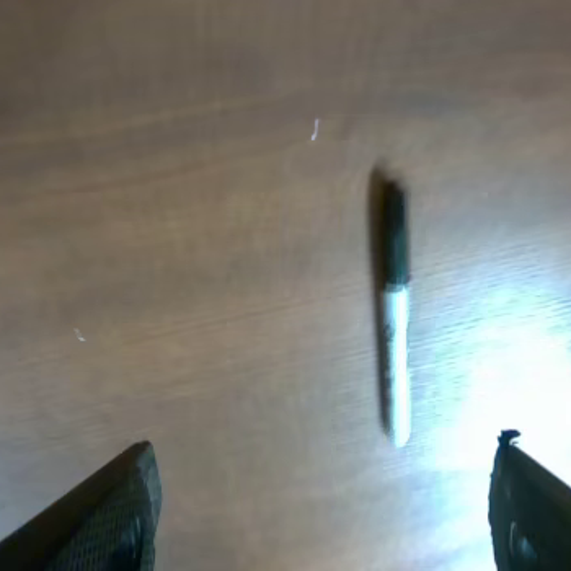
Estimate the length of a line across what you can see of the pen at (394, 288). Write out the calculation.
Physical size: about 13.8 cm
Edge pixels: (393, 183), (396, 446)
Size in pixels = sqrt((396 - 393)^2 + (446 - 183)^2) = 263 px
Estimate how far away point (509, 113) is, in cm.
24.5
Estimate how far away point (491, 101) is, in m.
0.24
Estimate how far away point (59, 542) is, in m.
0.06
